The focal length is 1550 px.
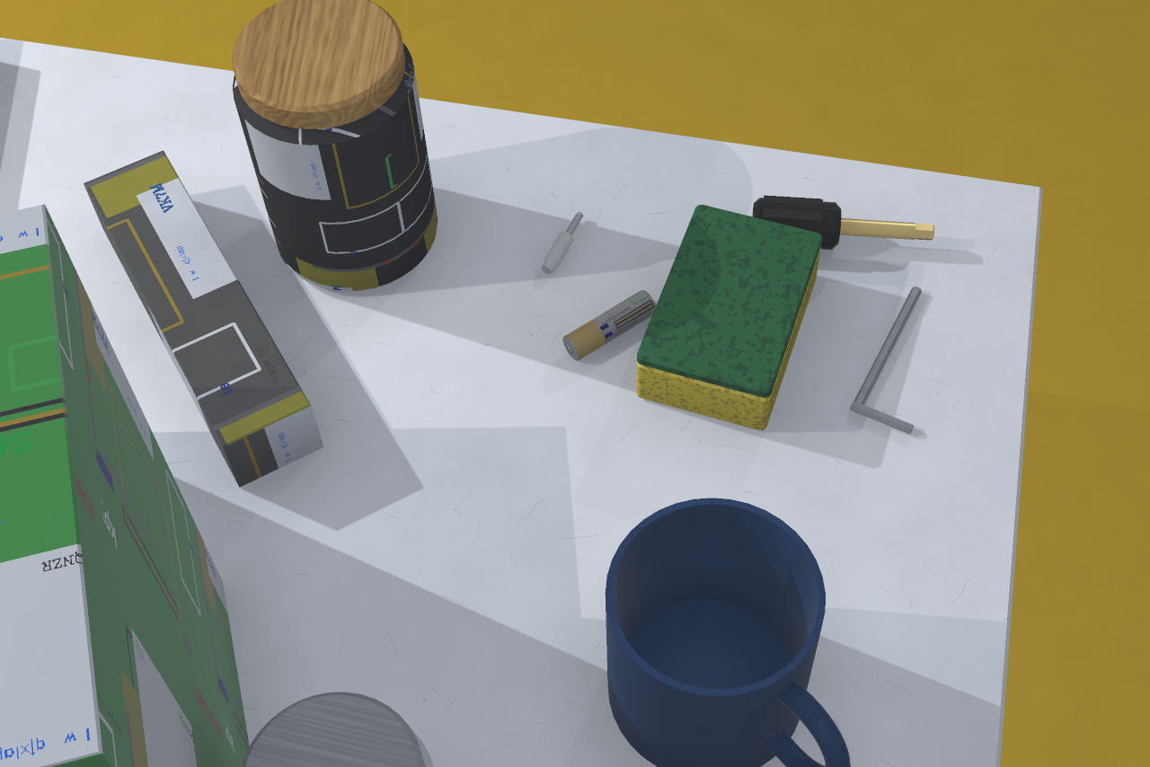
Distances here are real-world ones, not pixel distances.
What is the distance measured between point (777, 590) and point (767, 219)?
22.4 cm

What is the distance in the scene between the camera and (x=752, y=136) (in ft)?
6.018

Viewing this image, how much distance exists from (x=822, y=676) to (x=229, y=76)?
0.496 meters

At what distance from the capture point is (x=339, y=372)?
795 mm

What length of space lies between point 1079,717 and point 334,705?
1.047 metres

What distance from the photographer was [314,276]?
0.812 meters

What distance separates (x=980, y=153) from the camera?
5.937ft

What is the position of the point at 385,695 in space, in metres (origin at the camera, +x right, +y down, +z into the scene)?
(-0.084, 0.139, 0.695)

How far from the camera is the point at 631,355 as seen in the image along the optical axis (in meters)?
0.795

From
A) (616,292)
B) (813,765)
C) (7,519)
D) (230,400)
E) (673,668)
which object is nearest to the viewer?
(7,519)

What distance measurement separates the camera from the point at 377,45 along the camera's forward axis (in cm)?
73.2

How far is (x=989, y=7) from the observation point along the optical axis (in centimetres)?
194.6

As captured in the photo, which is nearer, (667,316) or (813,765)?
(813,765)

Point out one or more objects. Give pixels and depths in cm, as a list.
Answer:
- mug (716, 630): 70.3 cm
- jar (336, 140): 72.5 cm

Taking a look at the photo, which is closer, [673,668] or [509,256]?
[673,668]

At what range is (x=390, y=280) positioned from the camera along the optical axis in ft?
2.682

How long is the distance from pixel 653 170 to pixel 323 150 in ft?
0.698

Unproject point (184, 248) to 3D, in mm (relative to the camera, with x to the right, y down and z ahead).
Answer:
(-199, -69, 794)
